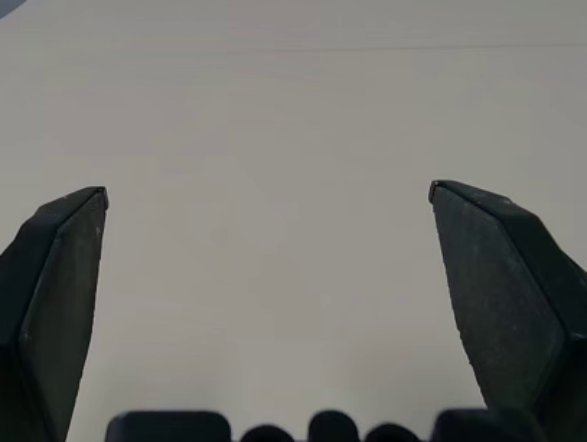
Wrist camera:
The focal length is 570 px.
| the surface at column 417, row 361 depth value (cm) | 19.8 |
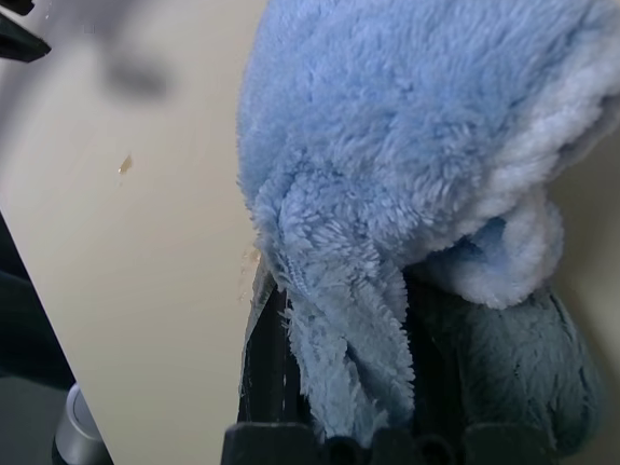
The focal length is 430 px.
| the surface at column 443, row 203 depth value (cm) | 6.7 |
